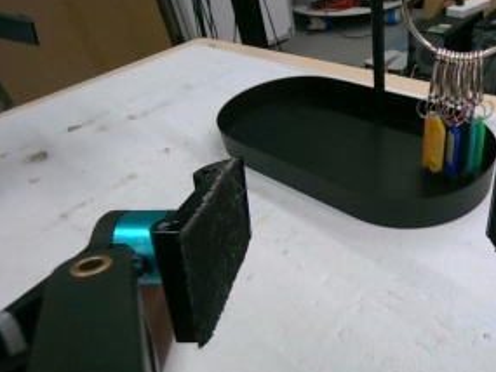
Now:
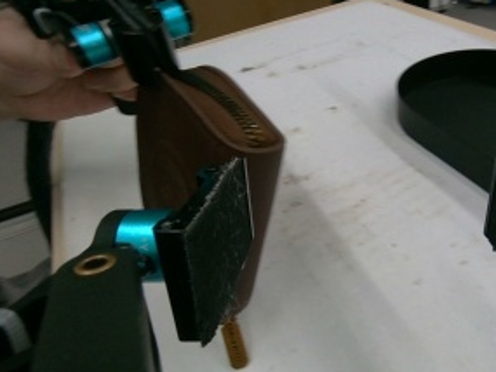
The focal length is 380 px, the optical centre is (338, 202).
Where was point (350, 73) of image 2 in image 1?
[181, 115]
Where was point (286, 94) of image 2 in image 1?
[118, 145]
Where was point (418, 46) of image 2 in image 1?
[241, 80]
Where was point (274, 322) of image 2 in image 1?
hidden
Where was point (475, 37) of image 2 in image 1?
[291, 66]
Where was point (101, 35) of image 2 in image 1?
out of view
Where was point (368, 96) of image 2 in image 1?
[198, 133]
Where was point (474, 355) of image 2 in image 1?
[296, 320]
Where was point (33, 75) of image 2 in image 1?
out of view
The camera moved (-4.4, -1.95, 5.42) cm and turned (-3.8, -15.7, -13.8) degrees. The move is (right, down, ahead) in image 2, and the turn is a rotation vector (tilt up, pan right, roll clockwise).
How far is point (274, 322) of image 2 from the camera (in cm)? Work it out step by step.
In image 1: hidden, so can't triangulate
Estimated depth ≈ 21.5 cm
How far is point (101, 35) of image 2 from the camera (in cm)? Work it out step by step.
In image 1: out of view, so can't triangulate
Estimated depth ≈ 14.6 cm
